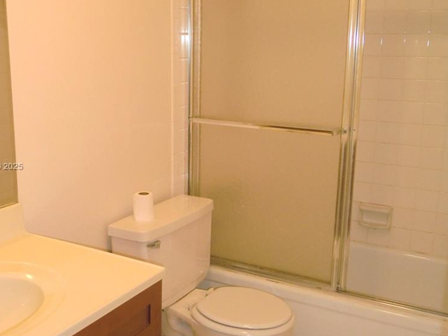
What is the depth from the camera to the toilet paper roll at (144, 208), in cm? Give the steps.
Edge pixels: (143, 191), (143, 222)
Real size parallel to the image plane ≈ 13.0 cm
Size in pixels = 222 − 191 = 31 px
Focal length ≈ 550 px
Distance from the camera = focal length × real size ÷ size in pixels = 550 × 13.0 ÷ 31 = 230.6 cm
